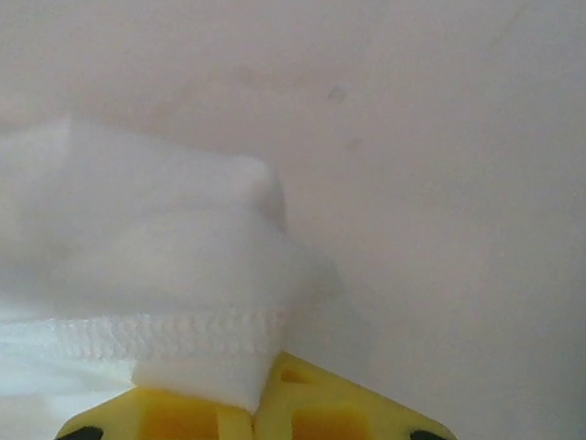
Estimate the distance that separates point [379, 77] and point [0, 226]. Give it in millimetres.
I'd say 189 mm.
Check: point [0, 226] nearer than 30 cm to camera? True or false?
true
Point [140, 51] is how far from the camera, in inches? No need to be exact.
Its depth is about 9 in.
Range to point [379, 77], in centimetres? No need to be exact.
Roughly 23 cm from the viewpoint.
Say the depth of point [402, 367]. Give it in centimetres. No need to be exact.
That's 22 cm.
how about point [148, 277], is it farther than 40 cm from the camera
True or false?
false
